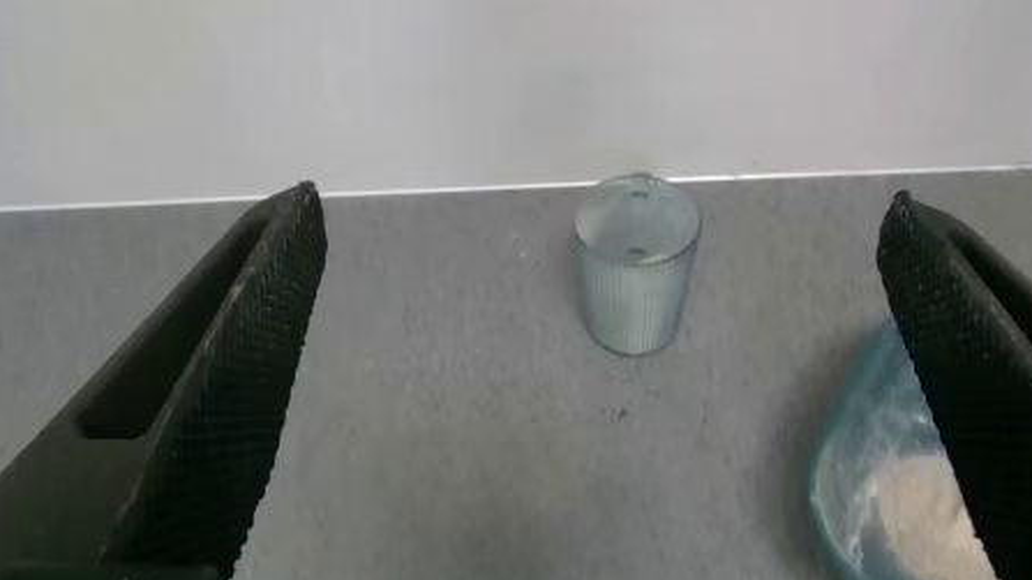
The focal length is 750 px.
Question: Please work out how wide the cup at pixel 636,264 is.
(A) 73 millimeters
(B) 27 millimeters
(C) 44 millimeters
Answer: (A) 73 millimeters

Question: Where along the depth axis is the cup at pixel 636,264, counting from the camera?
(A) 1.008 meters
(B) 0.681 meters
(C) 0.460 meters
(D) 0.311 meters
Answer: (C) 0.460 meters

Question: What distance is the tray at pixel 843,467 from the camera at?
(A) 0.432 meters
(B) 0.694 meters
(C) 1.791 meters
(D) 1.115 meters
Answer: (A) 0.432 meters

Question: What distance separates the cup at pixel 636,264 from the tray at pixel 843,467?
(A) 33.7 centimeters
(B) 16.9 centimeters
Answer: (B) 16.9 centimeters

